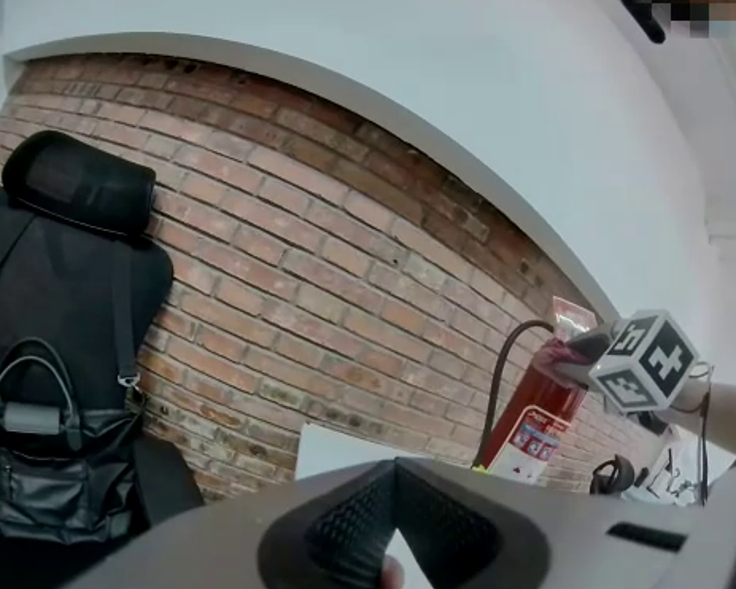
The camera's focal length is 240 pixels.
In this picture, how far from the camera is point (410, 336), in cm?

57.7

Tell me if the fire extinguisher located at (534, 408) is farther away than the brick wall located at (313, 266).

no

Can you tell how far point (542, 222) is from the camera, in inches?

18.9

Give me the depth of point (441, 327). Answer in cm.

59.1

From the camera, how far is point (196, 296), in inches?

19.5

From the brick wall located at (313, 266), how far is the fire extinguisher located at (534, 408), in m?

0.524

